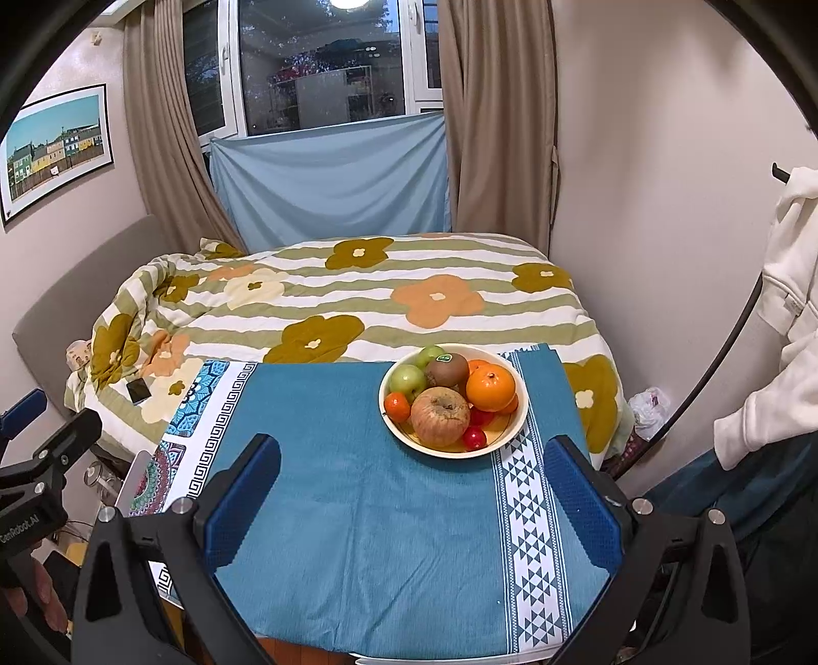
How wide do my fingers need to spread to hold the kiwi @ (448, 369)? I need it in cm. Approximately 5.6 cm
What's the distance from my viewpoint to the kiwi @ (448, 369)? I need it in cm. Approximately 38.7 cm
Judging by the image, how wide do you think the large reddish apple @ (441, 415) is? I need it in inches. Approximately 2.8 in
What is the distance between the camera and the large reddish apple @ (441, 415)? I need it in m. Approximately 0.345 m
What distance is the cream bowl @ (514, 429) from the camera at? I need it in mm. Approximately 361 mm
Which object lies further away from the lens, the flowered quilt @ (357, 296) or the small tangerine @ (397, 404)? The flowered quilt
